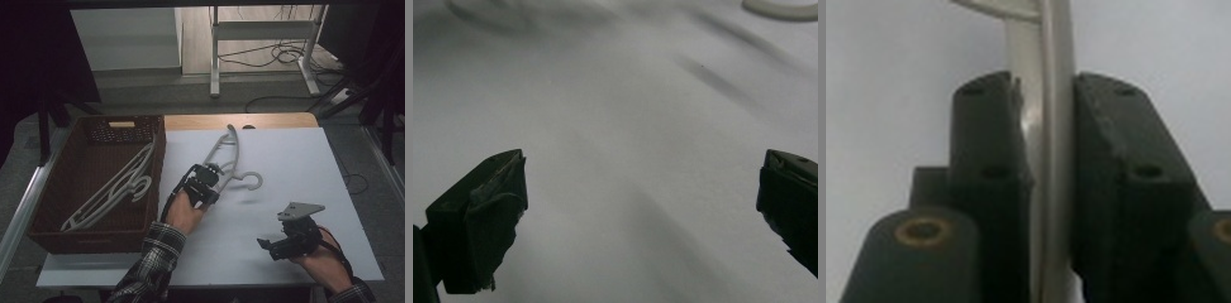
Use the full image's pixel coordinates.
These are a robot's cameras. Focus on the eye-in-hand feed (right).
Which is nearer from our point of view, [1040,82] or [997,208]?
[997,208]

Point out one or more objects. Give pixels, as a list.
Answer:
- hanger (1050,23)

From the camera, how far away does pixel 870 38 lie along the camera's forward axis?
14.5 centimetres

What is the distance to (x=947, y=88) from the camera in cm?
14.5

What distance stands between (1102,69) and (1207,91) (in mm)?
24

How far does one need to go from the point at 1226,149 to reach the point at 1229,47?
23 millimetres

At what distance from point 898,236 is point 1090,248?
30 millimetres

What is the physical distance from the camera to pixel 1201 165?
148mm

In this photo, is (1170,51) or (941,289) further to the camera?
(1170,51)

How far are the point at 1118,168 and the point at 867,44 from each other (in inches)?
3.12

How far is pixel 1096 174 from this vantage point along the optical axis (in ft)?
0.310

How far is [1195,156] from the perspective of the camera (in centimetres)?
14.8

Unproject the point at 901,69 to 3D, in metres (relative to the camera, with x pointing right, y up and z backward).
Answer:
(-0.027, 0.017, -0.145)

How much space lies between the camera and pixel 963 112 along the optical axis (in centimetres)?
10.2

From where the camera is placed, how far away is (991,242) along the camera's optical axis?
0.085m

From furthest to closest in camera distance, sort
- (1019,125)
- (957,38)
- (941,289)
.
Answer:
(957,38), (1019,125), (941,289)

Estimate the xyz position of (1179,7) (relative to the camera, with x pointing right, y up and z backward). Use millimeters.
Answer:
(34, 32, -153)

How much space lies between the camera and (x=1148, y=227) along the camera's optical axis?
0.084 meters
